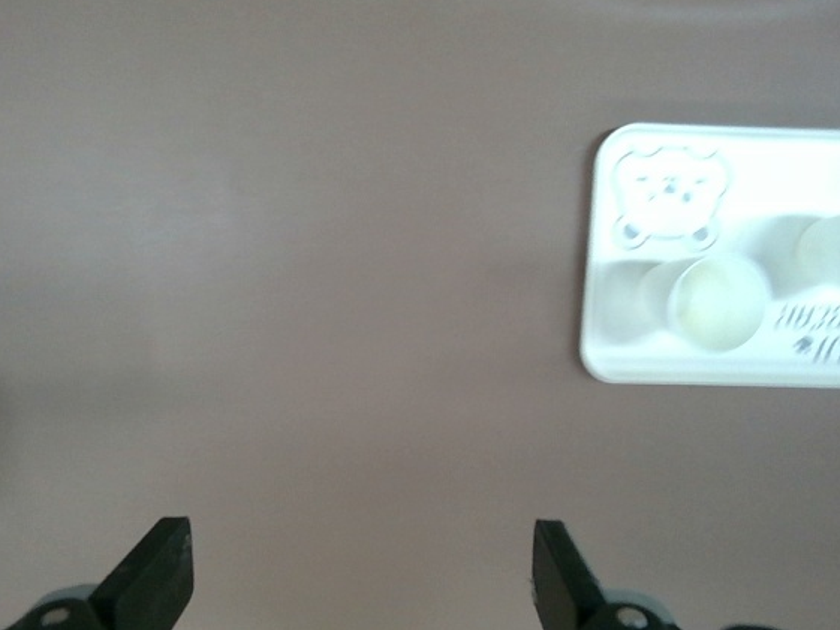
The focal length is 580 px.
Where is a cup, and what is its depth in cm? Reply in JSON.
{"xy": [711, 301], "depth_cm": 47.1}
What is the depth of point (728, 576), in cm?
55.9
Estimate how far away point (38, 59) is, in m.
0.477
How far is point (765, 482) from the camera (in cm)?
54.5
